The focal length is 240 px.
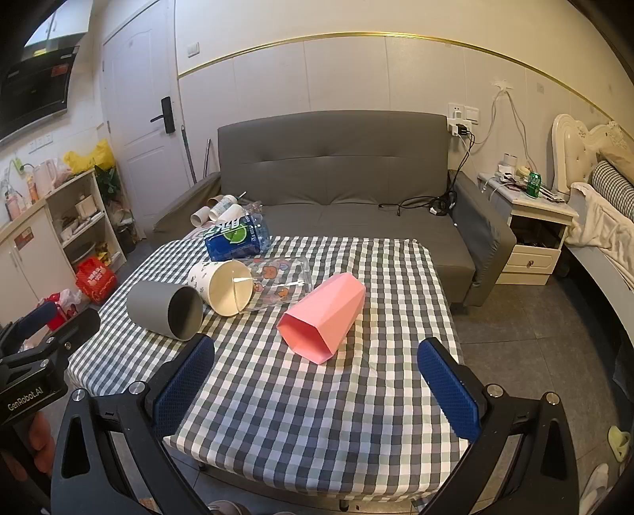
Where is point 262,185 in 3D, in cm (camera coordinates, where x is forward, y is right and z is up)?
(117.5, -27.3, 40.9)

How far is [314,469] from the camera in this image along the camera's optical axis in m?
0.152

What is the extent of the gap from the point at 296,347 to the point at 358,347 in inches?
2.72

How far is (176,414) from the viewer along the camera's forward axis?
64 millimetres

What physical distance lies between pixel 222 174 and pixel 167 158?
573mm

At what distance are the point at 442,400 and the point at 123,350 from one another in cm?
38.6

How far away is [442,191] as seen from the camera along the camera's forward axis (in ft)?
3.255

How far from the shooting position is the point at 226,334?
11.30 inches

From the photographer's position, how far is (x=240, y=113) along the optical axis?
1101 mm

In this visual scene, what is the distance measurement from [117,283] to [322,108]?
162.0 cm

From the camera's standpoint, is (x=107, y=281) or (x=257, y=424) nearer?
(x=257, y=424)

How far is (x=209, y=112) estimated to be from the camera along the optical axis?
1111 mm

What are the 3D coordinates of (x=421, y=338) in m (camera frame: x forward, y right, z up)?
(0.258, 0.122, -0.084)

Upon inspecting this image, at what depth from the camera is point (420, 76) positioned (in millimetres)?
825

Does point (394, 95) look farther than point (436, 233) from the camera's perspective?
Yes

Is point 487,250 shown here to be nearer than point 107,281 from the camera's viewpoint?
Yes

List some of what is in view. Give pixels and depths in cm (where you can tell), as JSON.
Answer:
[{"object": "lime label", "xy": [236, 237], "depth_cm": 39.3}, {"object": "checked table", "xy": [317, 415], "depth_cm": 19.7}, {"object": "nightstand", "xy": [534, 238]}, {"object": "grey cup", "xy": [165, 309], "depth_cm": 24.0}, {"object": "pink faceted cup", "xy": [323, 317], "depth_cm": 22.6}]

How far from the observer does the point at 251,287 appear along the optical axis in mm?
327
